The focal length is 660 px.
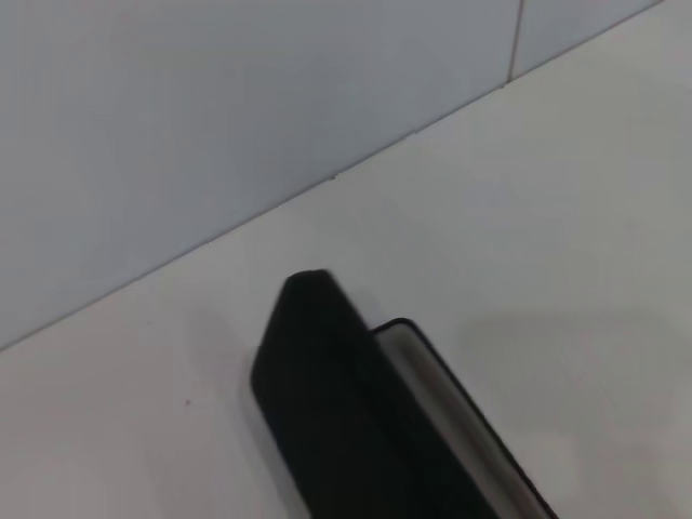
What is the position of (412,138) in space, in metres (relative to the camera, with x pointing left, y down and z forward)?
(-0.042, -0.070, 0.375)

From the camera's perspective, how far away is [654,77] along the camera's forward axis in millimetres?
403

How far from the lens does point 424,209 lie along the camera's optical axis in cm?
34.4

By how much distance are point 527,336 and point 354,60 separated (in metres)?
0.152

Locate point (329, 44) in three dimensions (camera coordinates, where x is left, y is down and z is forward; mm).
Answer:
(4, -99, 299)

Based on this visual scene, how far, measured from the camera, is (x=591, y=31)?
42.2cm

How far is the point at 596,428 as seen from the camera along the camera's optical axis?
267 millimetres

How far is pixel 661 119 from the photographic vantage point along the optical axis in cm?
38.0

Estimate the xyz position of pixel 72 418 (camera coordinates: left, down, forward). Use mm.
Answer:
(112, 66, 280)

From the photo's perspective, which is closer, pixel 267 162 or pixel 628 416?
pixel 628 416

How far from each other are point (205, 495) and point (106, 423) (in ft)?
0.181

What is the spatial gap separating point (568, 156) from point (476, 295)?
110 millimetres

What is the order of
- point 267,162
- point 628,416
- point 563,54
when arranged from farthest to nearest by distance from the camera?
point 563,54, point 267,162, point 628,416

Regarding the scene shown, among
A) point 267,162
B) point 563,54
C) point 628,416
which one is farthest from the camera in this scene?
point 563,54

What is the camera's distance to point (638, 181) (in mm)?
350

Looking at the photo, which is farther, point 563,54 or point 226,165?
point 563,54

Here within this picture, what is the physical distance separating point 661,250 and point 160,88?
242mm

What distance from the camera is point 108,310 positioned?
0.313 meters

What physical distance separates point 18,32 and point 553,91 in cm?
29.5

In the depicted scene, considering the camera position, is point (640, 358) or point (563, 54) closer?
point (640, 358)

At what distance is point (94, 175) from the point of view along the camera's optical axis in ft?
0.891

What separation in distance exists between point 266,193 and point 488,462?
169mm

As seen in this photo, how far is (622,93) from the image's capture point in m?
0.395
